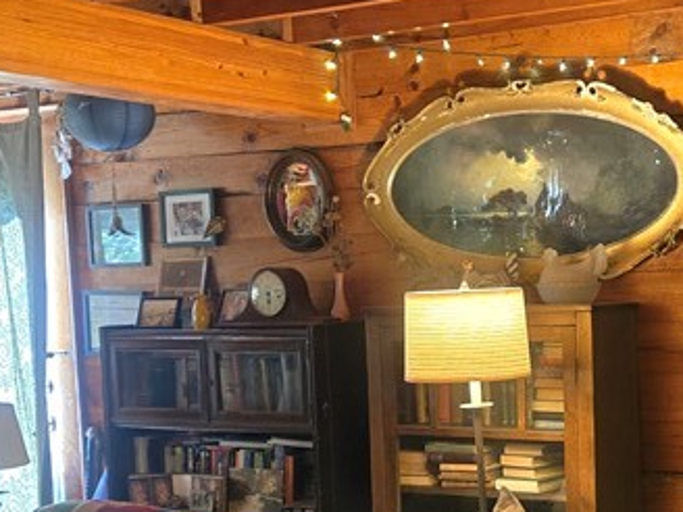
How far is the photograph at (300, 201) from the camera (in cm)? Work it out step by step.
Opposite edges: (300, 149), (300, 254)
Real size ≈ 35.8 cm
Apparent size = 254 - 149 = 105 px
Focal length ≈ 1420 px
Depth = focal length · real size / apparent size = 1420 · 35.8 / 105 = 484.2 cm
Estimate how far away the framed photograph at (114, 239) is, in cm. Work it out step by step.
Opposite edges: (118, 203), (118, 268)
Real size ≈ 23.1 cm
Apparent size = 268 - 203 = 65 px
Depth = focal length · real size / apparent size = 1420 · 23.1 / 65 = 504.6 cm
